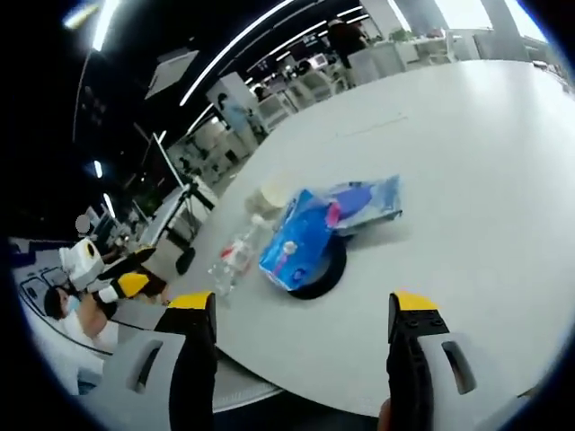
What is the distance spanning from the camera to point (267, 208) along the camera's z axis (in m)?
0.413

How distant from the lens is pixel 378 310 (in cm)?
17.7

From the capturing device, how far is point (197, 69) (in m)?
3.043

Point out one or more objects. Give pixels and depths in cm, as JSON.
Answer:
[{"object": "blue packets", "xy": [296, 238], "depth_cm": 26.2}]

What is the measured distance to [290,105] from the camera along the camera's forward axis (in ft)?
10.770

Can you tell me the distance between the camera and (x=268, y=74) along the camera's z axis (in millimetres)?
2906

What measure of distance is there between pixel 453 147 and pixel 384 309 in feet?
0.992

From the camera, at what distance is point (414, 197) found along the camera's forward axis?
0.247 m

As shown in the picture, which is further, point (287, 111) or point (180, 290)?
point (287, 111)

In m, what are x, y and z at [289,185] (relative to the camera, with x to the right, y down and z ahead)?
(-0.022, -0.063, 0.483)

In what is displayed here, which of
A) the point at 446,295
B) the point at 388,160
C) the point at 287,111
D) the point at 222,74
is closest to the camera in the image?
the point at 446,295

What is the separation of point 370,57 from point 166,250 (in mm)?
2583

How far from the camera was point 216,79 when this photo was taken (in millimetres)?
3868

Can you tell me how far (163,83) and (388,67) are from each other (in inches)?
137.64

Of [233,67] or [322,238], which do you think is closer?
[322,238]

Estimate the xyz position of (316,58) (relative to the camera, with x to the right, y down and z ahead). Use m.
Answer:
(0.321, -2.673, 2.570)

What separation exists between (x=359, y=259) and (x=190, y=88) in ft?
17.658

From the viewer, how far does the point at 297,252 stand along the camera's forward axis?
251 mm
